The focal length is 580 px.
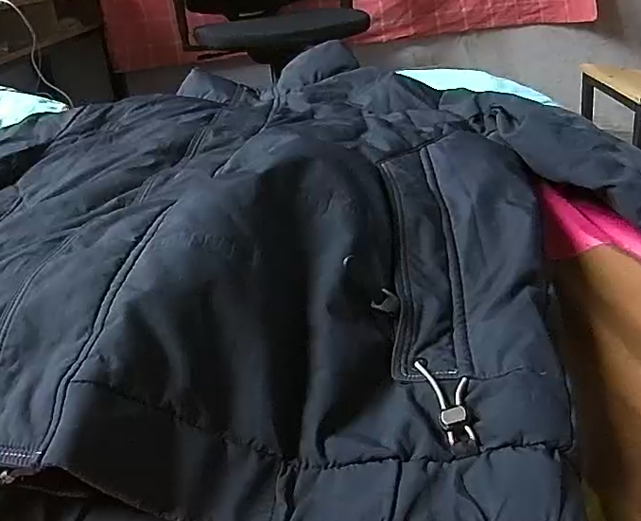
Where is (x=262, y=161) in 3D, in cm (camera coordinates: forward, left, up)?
(34.2, 3.3, 6.0)

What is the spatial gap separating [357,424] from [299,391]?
29 mm

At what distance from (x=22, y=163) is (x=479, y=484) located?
0.541m

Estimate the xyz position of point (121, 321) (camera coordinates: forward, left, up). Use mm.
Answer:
(227, 81, -24)

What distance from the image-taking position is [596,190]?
389 millimetres

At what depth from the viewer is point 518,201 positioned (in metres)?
0.363

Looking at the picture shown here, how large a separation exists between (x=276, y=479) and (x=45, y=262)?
0.165 m

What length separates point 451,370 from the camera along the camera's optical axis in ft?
0.820

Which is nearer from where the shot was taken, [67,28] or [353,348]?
[353,348]

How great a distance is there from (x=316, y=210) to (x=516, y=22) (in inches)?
81.98

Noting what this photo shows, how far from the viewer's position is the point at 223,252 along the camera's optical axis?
268 mm

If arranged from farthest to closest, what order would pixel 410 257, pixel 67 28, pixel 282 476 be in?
1. pixel 67 28
2. pixel 410 257
3. pixel 282 476

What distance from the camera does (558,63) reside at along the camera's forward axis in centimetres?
208.9

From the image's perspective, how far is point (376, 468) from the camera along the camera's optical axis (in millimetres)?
211

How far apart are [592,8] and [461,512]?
7.394ft

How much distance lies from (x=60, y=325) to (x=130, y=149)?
311 mm

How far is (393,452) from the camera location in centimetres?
21.6

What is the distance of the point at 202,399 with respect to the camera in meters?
0.225

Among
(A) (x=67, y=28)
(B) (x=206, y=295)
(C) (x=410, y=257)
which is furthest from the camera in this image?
(A) (x=67, y=28)

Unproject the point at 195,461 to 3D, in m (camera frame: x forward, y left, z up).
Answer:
(0.212, 0.048, -0.078)

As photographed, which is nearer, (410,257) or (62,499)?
(62,499)

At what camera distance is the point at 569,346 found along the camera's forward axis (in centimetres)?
31.4

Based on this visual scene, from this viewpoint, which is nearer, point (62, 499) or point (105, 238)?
point (62, 499)
